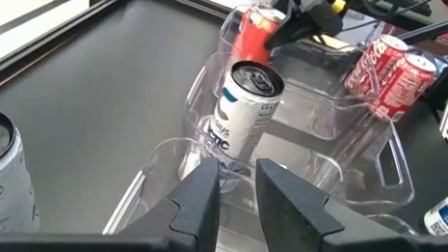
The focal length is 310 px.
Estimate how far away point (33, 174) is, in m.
0.345
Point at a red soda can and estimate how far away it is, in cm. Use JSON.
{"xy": [409, 77], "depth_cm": 54.1}
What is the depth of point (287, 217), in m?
0.074
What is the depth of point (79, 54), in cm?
52.2
